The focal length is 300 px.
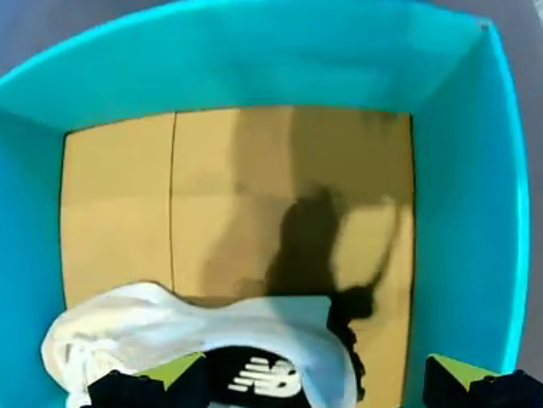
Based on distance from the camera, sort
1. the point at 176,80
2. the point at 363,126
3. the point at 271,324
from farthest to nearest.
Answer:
the point at 363,126 > the point at 176,80 > the point at 271,324

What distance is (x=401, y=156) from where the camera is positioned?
0.24 meters

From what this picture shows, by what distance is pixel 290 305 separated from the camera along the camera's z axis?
8.84 inches

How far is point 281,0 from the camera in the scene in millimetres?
124

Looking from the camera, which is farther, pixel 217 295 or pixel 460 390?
pixel 217 295

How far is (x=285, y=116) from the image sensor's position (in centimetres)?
25.6

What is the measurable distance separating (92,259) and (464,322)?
0.32 metres

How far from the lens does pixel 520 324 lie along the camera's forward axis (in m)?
0.10

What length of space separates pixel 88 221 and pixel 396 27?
1.005 feet

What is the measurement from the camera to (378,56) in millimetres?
166

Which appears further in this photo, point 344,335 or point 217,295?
point 217,295

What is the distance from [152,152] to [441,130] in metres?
0.24

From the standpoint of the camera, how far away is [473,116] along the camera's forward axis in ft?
0.46

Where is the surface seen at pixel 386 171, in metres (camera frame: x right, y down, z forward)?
(0.096, -0.030, 0.243)

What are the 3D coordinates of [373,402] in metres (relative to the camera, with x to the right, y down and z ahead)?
(0.089, 0.183, 0.224)

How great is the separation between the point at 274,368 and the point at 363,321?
0.09 m

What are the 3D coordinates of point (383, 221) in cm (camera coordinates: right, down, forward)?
(9.2, 1.3, 24.0)

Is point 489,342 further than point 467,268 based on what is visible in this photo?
No

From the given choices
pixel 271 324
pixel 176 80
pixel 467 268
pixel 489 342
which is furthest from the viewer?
pixel 176 80

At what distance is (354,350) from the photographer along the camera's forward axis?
0.761ft

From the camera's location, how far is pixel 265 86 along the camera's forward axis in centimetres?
22.2

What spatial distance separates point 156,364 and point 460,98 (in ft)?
0.78

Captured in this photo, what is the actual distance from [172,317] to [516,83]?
410 millimetres
